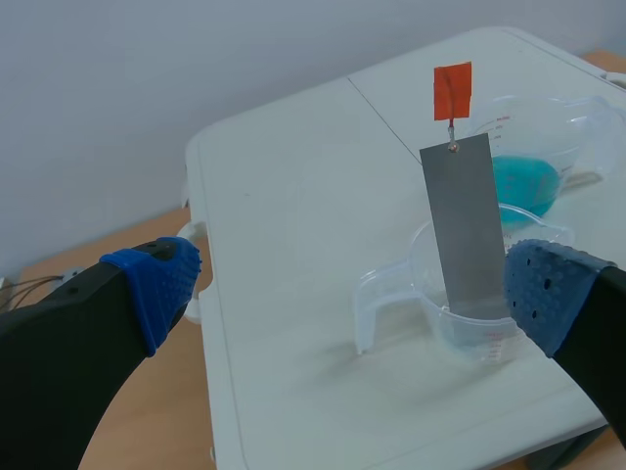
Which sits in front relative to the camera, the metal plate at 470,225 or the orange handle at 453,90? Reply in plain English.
The orange handle, by the look of it.

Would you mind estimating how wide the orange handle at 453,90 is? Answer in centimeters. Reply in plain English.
Around 2.1 cm across.

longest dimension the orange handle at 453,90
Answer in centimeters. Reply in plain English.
It measures roughly 3.1 cm.

